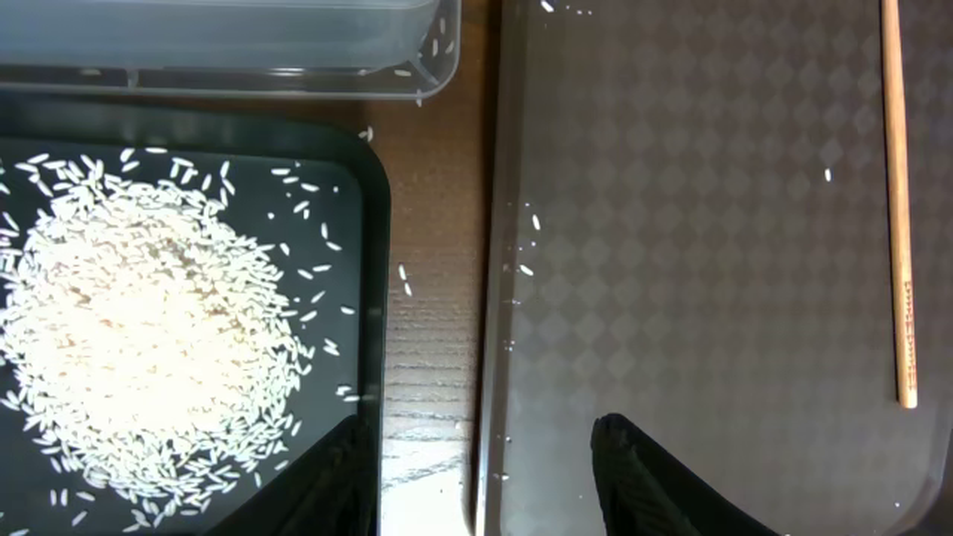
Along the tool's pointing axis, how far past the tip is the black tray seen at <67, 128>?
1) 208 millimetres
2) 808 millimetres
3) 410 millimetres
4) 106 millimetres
4)
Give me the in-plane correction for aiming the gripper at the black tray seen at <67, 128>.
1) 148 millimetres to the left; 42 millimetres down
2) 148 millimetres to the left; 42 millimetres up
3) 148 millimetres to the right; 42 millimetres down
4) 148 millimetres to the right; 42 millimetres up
2)
